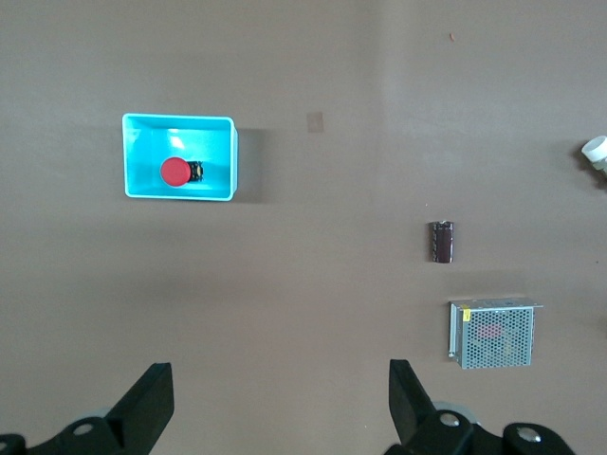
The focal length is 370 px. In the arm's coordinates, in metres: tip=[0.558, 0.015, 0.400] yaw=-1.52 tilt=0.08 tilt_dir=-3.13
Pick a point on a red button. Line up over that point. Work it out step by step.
Red button: pixel (175, 171)
Where the gripper would land: (300, 227)
Gap right in the picture ≈ -0.158 m
Gap up in the picture ≈ 0.089 m
Picture right, in the arm's axes = (cos(yaw), sin(yaw)) = (cos(-1.52), sin(-1.52)) = (0.051, -0.999)
Picture up, in the arm's axes = (-sin(yaw), cos(yaw)) = (0.999, 0.051)
Move = gap right × picture right + gap up × picture up = -0.158 × (0.051, -0.999) + 0.089 × (0.999, 0.051) = (0.081, 0.162) m
Target = tip + move = (0.558, 0.015) + (0.081, 0.162) = (0.639, 0.177) m
Distance to move = √(0.081² + 0.162²) = 0.181 m
Lined up before the move (within 0.02 m)? 0.181 ≥ 0.02, so no
